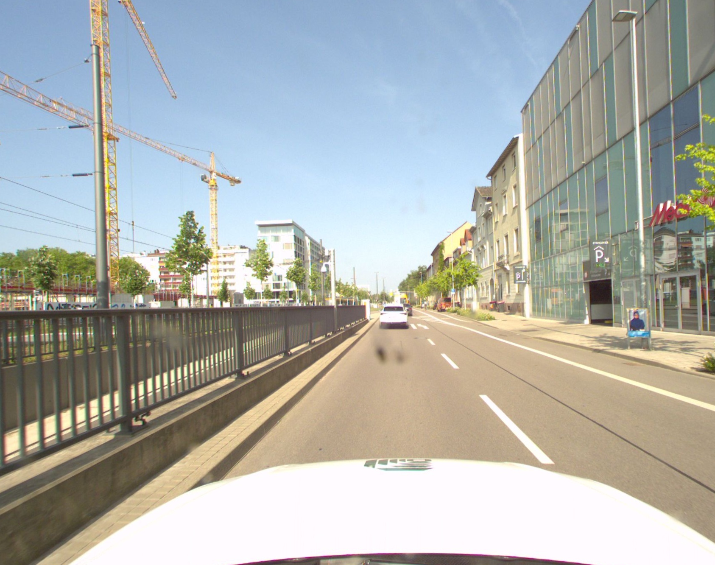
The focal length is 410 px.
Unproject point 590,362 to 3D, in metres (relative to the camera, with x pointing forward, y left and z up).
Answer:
(10.26, -6.15, -2.09)

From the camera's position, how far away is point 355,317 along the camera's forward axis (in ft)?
75.4

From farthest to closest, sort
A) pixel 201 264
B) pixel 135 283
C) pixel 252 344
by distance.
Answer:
pixel 135 283 → pixel 201 264 → pixel 252 344

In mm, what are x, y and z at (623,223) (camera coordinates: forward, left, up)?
(19300, -13044, 2881)

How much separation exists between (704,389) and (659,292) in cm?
1175

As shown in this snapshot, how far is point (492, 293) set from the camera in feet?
156

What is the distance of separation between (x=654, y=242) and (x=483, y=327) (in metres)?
11.7

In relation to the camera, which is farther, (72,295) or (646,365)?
(72,295)

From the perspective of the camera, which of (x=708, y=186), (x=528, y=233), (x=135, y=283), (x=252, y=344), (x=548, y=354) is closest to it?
(x=252, y=344)

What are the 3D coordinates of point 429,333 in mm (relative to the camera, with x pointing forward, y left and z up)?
(21817, -3926, -2720)

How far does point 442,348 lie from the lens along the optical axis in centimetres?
1444

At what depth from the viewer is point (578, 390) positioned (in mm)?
6868

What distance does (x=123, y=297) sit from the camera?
71.0m

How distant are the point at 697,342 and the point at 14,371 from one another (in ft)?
52.3

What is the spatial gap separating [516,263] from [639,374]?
97.2 ft

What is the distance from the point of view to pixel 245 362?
6178mm

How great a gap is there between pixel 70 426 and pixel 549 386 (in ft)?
23.4

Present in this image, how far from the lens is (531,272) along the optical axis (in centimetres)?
3318

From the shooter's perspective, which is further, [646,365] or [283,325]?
[646,365]

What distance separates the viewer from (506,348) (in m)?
13.9

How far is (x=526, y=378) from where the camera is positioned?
26.9 feet

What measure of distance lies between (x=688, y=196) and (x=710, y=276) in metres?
7.80
